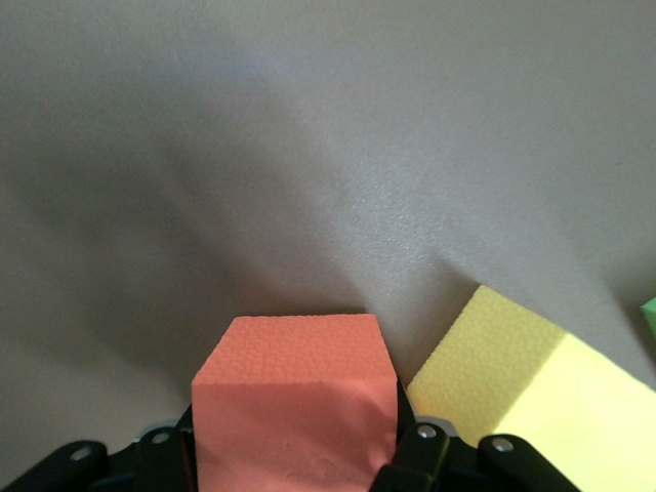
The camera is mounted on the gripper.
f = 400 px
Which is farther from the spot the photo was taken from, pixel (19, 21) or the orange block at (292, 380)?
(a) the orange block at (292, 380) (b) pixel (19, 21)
b
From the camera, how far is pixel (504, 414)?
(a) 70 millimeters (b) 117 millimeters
b
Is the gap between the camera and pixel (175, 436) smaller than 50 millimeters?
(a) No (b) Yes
a
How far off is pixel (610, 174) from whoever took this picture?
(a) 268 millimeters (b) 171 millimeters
b
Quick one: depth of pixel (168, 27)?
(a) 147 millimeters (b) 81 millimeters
a
